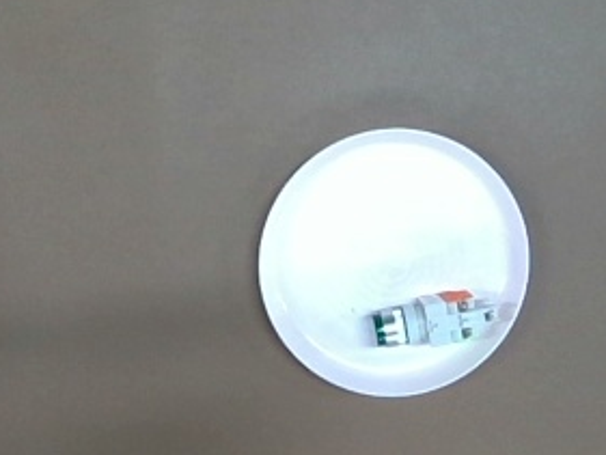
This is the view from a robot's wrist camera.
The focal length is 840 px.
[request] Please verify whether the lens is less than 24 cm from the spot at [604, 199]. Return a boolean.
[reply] false
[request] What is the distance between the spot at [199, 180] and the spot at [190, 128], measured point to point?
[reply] 3.6 cm
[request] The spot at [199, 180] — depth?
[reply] 59.0 cm
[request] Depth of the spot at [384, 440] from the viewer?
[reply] 60.4 cm
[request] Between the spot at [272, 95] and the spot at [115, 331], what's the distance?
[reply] 20.1 cm
